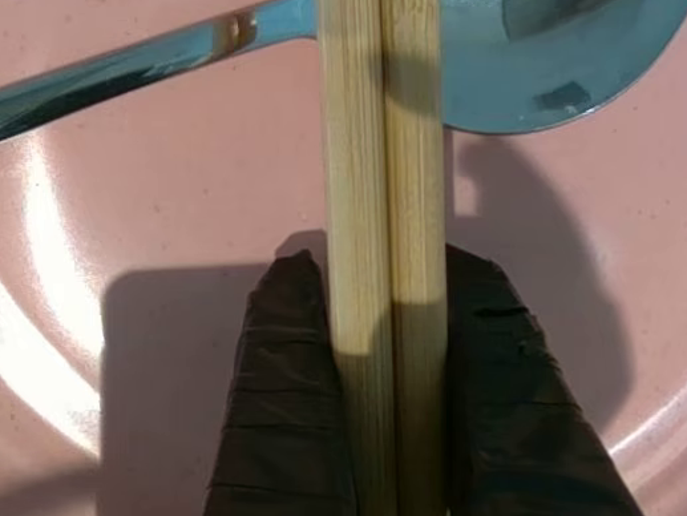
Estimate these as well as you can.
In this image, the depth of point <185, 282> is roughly 13.0 centimetres.
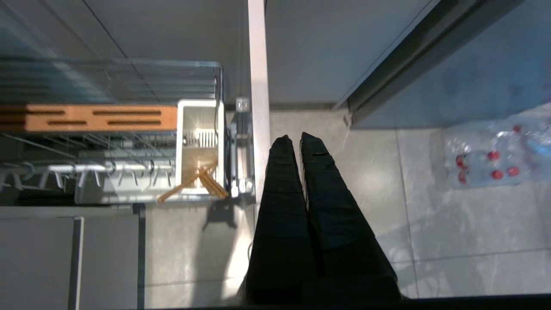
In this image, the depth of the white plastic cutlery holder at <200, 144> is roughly 47.5 centimetres.
